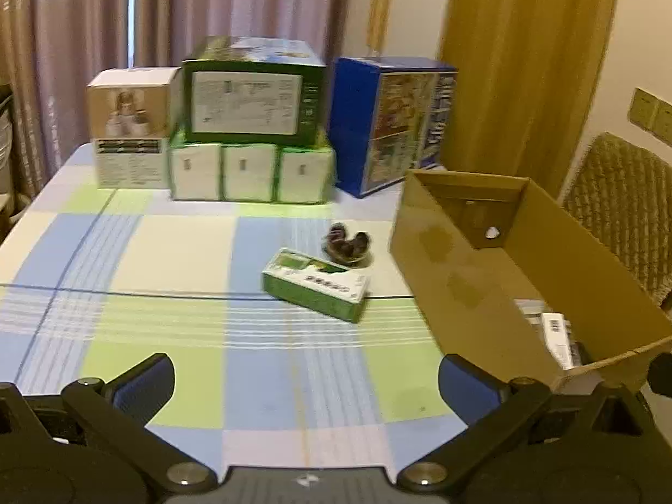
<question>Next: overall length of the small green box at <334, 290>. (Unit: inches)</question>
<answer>Roughly 4.6 in at its longest.</answer>
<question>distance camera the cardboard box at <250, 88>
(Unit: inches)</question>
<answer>The cardboard box at <250, 88> sits about 21.1 in away.</answer>
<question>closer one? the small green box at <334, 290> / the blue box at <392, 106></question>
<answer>The small green box is in front.</answer>
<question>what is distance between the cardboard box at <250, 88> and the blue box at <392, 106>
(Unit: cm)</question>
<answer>Somewhere around 23.4 cm.</answer>
